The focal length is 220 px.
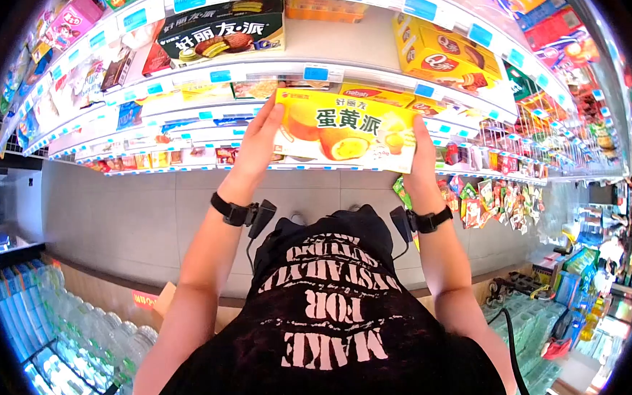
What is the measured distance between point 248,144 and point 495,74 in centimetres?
52.1

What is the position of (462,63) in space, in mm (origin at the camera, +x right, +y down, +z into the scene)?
(286, -264, 301)

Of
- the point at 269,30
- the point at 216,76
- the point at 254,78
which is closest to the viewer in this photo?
the point at 269,30

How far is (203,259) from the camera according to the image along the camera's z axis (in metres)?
0.323

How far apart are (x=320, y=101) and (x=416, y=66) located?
0.228m

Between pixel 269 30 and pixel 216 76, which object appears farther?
pixel 216 76

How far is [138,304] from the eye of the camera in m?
1.205

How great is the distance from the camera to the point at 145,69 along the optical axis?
0.329 meters

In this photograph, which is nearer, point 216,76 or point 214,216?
point 214,216

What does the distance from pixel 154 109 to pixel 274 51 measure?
1.536 feet

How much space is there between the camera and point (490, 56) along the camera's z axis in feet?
0.991

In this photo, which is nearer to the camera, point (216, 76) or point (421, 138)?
point (421, 138)

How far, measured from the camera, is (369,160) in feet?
1.115

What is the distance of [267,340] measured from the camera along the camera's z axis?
8.17 inches

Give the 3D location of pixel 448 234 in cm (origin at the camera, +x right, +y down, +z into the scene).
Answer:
(23.6, 6.6, 34.1)

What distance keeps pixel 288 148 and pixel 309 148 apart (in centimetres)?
3.4

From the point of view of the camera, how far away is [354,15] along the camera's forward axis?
1.179 ft

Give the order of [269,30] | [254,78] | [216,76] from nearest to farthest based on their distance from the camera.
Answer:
[269,30]
[216,76]
[254,78]

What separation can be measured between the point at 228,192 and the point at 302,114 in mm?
168

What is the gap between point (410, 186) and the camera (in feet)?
1.198

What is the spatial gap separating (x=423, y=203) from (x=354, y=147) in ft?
0.523

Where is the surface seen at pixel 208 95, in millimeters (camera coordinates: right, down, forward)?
(-318, -300, 544)

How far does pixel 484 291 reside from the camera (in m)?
1.576
